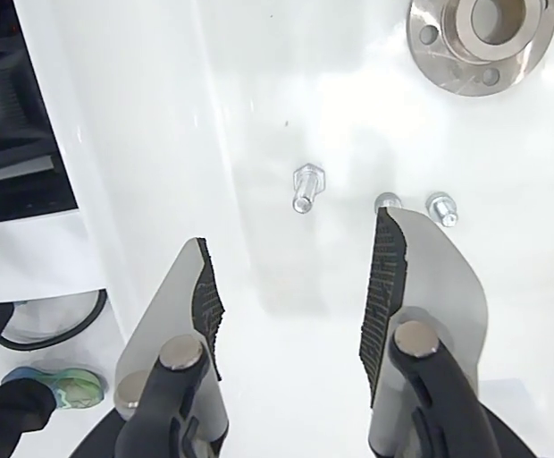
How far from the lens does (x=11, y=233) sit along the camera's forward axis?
62.0 centimetres

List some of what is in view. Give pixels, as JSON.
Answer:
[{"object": "round metal flange", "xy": [483, 14]}]

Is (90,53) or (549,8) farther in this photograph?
(90,53)

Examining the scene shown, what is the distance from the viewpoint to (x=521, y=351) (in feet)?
0.697

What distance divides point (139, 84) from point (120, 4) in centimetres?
3.1

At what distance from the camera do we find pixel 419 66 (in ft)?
0.544

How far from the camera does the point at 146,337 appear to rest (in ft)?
0.314

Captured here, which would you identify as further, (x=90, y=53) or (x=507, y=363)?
(x=507, y=363)

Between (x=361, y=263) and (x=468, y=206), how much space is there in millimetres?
58

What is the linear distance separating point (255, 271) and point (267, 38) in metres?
0.107

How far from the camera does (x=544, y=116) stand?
0.170 metres

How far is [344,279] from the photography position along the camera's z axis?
0.214 m

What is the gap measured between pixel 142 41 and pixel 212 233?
88 mm

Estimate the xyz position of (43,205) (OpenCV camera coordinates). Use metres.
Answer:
(-0.321, -0.030, 0.615)

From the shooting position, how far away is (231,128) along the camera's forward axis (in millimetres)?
195

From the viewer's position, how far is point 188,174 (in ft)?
0.676

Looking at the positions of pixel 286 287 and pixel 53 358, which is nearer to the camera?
pixel 286 287

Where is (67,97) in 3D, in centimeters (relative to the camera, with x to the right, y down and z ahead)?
(-5.1, -3.1, 10.9)
